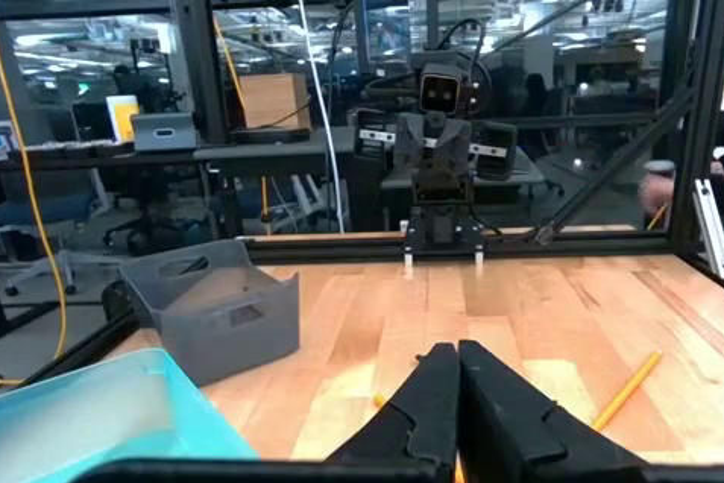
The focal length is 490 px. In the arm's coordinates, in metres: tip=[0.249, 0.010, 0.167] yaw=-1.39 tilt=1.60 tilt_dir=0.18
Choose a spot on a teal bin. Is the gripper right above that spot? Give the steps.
Teal bin: pixel (6, 447)
Where the gripper would land: below the image
Gap right in the image ≈ -0.298 m
Gap up in the image ≈ 0.185 m
Image right, in the arm's axes = (cos(yaw), sin(yaw)) = (cos(-1.39), sin(-1.39)) = (0.180, -0.984)
Image up, in the arm's axes = (-sin(yaw), cos(yaw)) = (0.984, 0.180)
Move = gap right × image right + gap up × image up = -0.298 × (0.180, -0.984) + 0.185 × (0.984, 0.180) = (0.128, 0.327) m
New position = tip + move = (0.249, 0.010) + (0.128, 0.327) = (0.377, 0.337) m
Length of the move = √(0.128² + 0.327²) = 0.351 m
Lined up (within 0.02 m)? 0.351 ≥ 0.02, so no
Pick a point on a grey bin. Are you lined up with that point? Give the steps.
Grey bin: pixel (219, 310)
Where the gripper would land: below the image
Gap right in the image ≈ -0.185 m
Gap up in the image ≈ 0.303 m
Image right, in the arm's axes = (cos(yaw), sin(yaw)) = (cos(-1.39), sin(-1.39)) = (0.180, -0.984)
Image up, in the arm's axes = (-sin(yaw), cos(yaw)) = (0.984, 0.180)
Move = gap right × image right + gap up × image up = -0.185 × (0.180, -0.984) + 0.303 × (0.984, 0.180) = (0.265, 0.237) m
New position = tip + move = (0.249, 0.010) + (0.265, 0.237) = (0.514, 0.247) m
Length of the move = √(0.265² + 0.237²) = 0.356 m
Lined up (within 0.02 m)? 0.356 ≥ 0.02, so no
